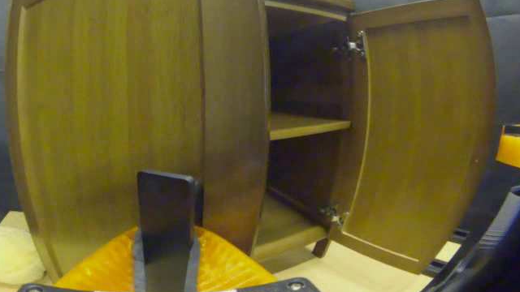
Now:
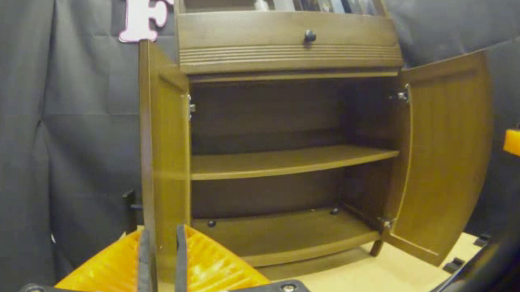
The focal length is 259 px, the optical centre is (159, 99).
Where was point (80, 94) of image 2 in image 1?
out of view
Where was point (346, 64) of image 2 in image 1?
out of view
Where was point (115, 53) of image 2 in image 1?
out of view
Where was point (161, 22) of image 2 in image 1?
out of view
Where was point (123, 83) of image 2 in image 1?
out of view
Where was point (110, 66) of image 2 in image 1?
out of view
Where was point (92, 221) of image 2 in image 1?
out of view
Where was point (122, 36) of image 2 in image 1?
out of view
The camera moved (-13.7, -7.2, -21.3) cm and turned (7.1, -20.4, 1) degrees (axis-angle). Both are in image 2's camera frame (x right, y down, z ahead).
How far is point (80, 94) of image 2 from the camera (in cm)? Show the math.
In image 1: out of view, so can't triangulate
Depth by eye ≈ 116.6 cm
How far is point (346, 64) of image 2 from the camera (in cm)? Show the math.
In image 1: out of view, so can't triangulate
Depth by eye ≈ 49.7 cm
